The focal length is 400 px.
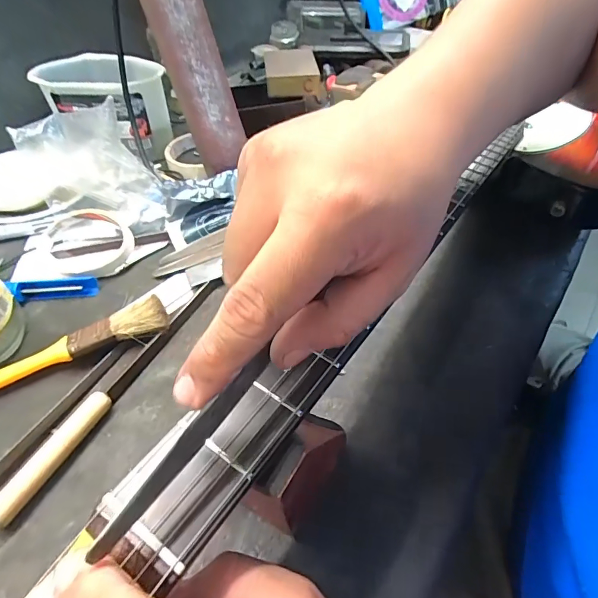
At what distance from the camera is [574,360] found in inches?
19.84

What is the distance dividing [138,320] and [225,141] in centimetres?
22.5

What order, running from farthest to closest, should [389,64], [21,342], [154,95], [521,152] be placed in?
[389,64], [154,95], [521,152], [21,342]

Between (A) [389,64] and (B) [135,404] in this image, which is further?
(A) [389,64]

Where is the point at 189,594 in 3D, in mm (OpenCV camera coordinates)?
(-43, 116, 167)

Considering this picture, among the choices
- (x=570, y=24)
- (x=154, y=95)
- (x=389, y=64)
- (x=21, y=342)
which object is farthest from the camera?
(x=389, y=64)

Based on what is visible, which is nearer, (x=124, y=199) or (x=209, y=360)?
(x=209, y=360)

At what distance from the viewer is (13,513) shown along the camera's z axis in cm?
25.8

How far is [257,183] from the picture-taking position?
15.2 centimetres

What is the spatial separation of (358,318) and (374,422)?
15.1 centimetres

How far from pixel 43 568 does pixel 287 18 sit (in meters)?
0.797

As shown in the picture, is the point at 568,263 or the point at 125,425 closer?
the point at 125,425

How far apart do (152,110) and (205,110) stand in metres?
0.096

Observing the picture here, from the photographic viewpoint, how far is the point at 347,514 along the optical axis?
0.259 metres

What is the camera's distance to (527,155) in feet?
1.277

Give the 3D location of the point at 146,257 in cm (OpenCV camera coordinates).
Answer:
(-15.0, -4.2, 40.6)

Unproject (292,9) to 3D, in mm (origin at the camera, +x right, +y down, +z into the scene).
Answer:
(-11, -495, 669)

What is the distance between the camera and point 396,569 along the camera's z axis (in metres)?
0.237

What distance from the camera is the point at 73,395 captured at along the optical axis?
0.309 m

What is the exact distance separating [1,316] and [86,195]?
0.532 ft

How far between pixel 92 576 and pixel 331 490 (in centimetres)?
16.3

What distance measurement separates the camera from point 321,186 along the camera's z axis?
0.452 ft

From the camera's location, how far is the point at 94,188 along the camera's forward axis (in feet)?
1.362
